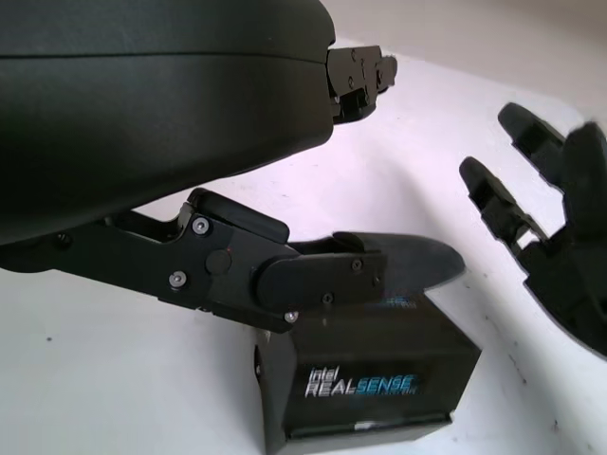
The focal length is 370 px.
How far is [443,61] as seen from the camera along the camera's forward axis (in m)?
0.477
